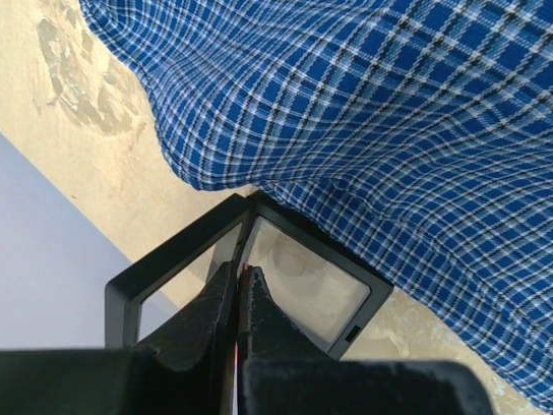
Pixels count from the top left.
does the point at 8,125 sit closer to the lens than the point at 184,342 does -> No
What's the length of the vector from the point at 480,43 to the point at 490,129? Round it. Reply in plain English. -> About 2cm.
What depth would a depth sensor at the camera report for the point at 480,43? Round it. Reply in plain English. -> It's about 7cm away.
For this image, determine the depth of the point at 533,41. Round it. Reply in plain English. -> 7cm from the camera.
Estimate the distance from the camera to the point at 160,119. Round it. Reply in plain English. -> About 12cm.
